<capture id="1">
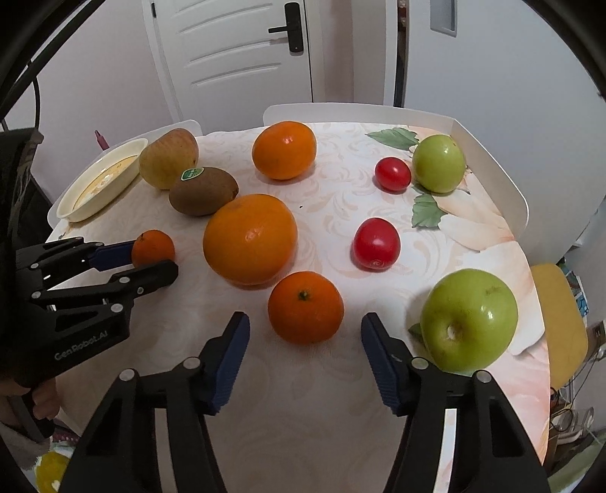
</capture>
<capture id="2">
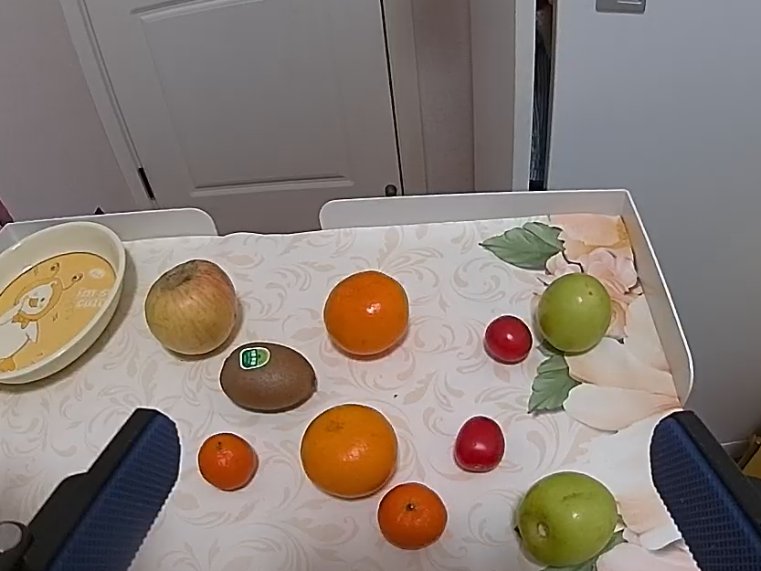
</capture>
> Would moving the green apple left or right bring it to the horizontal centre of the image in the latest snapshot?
Left
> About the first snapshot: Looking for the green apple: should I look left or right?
Right
